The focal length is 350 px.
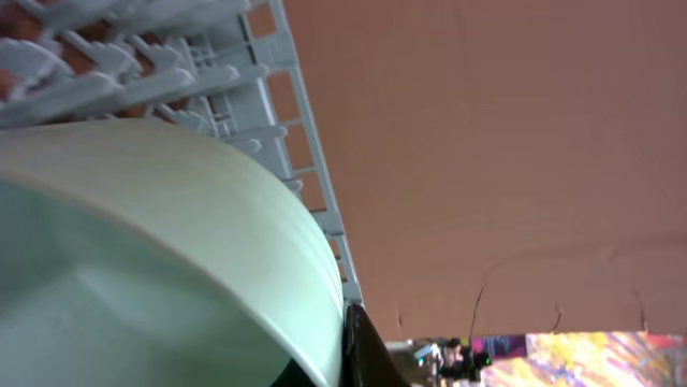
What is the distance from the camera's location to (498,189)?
0.44 metres

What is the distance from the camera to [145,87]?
20.4cm

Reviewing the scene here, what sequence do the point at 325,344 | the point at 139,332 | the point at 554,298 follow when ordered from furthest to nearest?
the point at 554,298
the point at 139,332
the point at 325,344

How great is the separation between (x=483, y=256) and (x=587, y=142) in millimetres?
190

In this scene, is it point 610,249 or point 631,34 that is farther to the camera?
point 610,249

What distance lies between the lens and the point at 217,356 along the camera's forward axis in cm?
13.4

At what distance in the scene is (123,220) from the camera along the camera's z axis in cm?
5.6

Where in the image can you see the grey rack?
(215, 65)

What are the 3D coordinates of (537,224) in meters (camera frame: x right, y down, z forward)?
(0.256, 0.040, 0.449)

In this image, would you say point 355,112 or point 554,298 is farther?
point 554,298

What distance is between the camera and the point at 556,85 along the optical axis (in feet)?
1.26

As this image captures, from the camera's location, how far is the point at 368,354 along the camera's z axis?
0.07 meters

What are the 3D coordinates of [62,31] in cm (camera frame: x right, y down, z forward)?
(-16.9, -9.8, 21.0)

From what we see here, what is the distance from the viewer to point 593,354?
82.66 inches

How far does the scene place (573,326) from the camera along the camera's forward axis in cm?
49.2

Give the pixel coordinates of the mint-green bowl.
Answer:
[140, 268]

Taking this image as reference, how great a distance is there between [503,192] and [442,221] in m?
0.09

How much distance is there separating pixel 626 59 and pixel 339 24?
0.31 metres

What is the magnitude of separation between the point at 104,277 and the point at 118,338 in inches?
0.89
